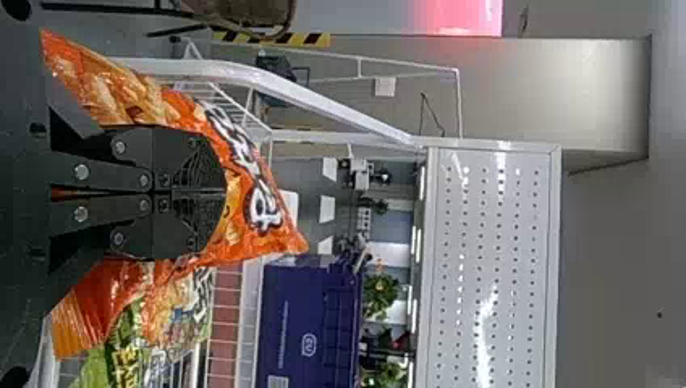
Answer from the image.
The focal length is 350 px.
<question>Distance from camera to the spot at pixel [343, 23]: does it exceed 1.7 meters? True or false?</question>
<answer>true</answer>
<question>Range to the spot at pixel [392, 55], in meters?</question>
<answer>~2.216 meters</answer>
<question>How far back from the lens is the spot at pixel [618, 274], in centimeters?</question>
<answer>~217.3 centimeters</answer>
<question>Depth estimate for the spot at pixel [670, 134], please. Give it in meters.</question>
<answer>~1.848 meters</answer>
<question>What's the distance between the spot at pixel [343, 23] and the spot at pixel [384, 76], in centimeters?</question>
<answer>~43.0 centimeters</answer>
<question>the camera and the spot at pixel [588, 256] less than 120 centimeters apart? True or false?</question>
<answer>false</answer>
